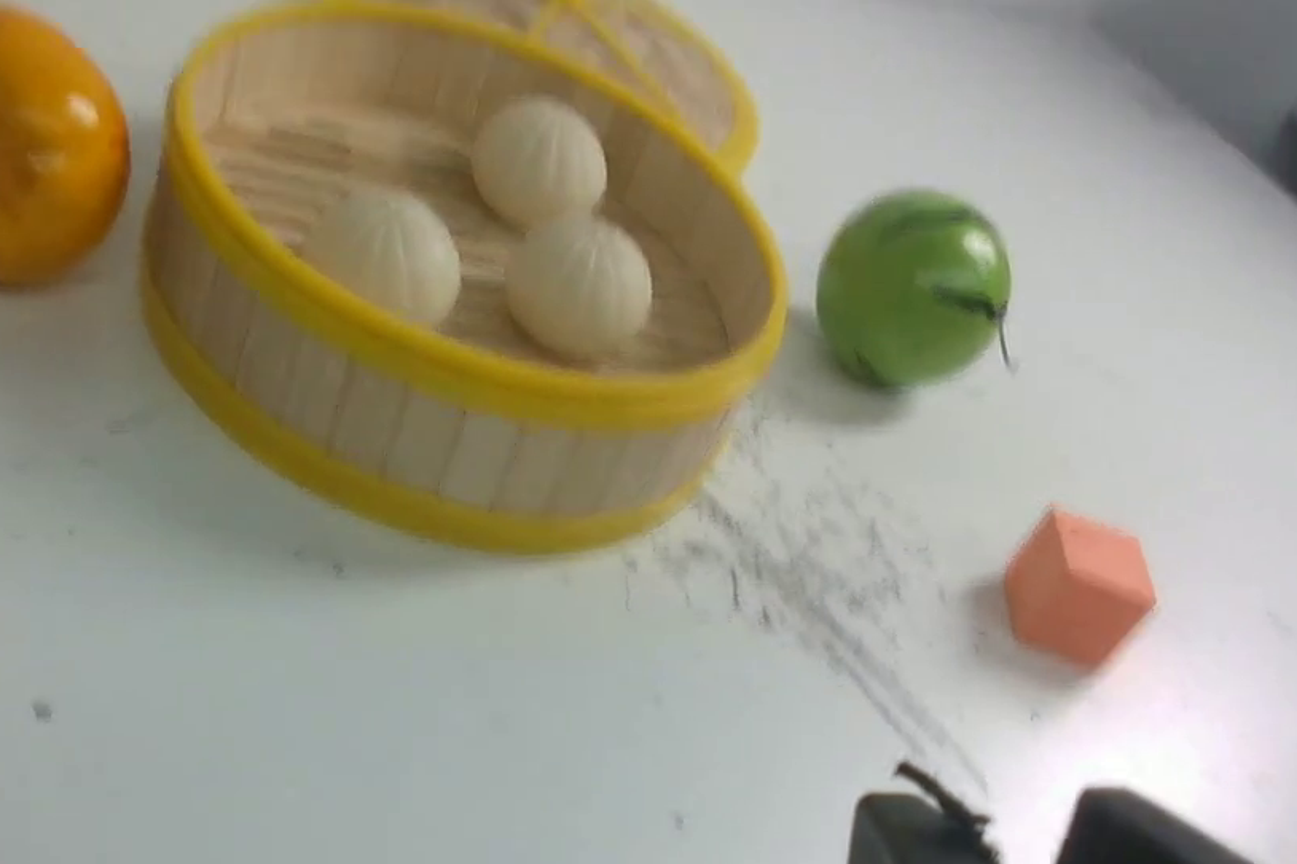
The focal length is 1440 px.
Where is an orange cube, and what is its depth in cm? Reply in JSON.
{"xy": [1079, 585], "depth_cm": 50.3}
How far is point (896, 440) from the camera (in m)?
0.592
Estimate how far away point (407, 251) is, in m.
0.462
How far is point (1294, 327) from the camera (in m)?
0.804
